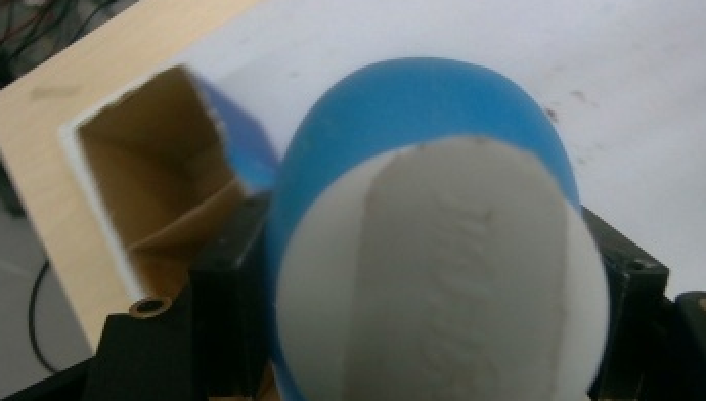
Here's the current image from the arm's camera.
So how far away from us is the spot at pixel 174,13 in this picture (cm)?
51.6 cm.
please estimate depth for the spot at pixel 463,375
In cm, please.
6.4 cm.
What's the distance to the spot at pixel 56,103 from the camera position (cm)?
53.1 cm.
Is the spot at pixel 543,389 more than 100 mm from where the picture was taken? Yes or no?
No.
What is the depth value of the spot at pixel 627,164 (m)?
0.424 m.
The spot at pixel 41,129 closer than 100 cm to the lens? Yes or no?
Yes.
